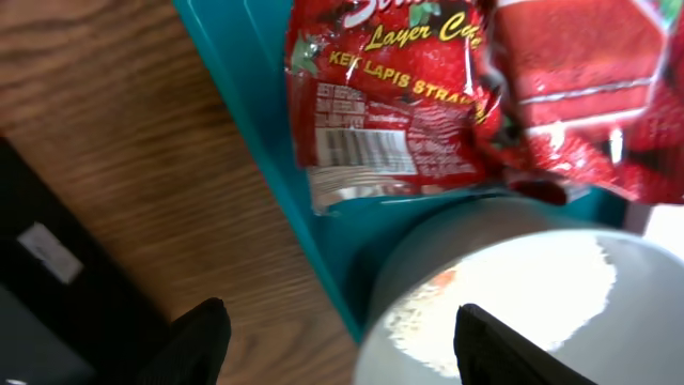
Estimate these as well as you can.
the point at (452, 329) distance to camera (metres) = 0.160
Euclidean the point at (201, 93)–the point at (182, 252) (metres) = 0.072
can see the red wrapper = Y.
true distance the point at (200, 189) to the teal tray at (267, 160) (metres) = 0.041
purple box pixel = No purple box in this image.
